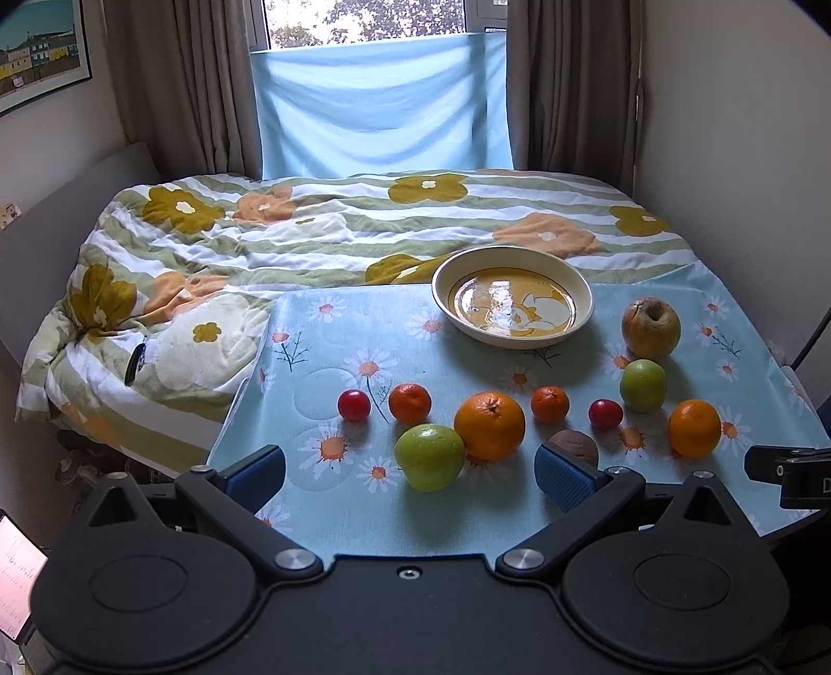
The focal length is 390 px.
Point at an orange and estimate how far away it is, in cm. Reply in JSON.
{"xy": [488, 420], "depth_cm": 29.8}
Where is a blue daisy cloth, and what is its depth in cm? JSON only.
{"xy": [344, 498], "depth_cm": 30.6}
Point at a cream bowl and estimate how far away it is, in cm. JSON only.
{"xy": [471, 261], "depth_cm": 50.7}
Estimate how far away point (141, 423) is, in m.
0.669
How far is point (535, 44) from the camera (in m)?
1.053
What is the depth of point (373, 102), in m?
1.367
